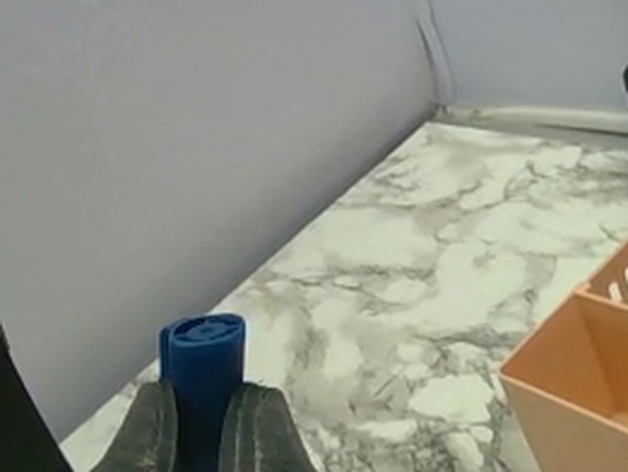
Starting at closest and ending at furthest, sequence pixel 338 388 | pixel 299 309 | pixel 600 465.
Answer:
1. pixel 600 465
2. pixel 338 388
3. pixel 299 309

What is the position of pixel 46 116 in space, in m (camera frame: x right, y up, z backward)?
(-0.201, 0.089, -0.706)

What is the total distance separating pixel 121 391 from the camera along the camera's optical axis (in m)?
0.742

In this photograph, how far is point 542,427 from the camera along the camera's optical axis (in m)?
0.455

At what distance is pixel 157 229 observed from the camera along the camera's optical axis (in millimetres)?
777

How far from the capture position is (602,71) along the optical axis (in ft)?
2.462

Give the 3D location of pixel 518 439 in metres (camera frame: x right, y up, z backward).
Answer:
(0.115, -0.115, -0.535)

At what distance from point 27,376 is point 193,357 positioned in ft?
2.107

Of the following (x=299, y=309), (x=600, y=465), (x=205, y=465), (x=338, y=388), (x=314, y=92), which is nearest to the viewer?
(x=205, y=465)

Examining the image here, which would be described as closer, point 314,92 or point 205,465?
point 205,465

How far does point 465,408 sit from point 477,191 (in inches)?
9.17

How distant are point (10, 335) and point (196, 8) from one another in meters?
0.297

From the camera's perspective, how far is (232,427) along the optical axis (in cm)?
11.9

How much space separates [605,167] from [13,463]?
1.939 ft

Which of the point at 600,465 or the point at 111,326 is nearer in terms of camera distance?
the point at 600,465

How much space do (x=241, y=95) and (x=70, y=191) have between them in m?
0.168

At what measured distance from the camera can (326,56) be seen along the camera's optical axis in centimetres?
84.0

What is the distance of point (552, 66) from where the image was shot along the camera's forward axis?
0.790 metres

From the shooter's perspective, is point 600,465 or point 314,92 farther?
point 314,92

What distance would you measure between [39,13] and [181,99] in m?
0.133

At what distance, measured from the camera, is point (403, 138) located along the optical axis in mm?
908

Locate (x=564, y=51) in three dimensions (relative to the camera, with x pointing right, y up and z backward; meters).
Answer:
(0.196, 0.144, -0.768)

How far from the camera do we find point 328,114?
0.853 metres
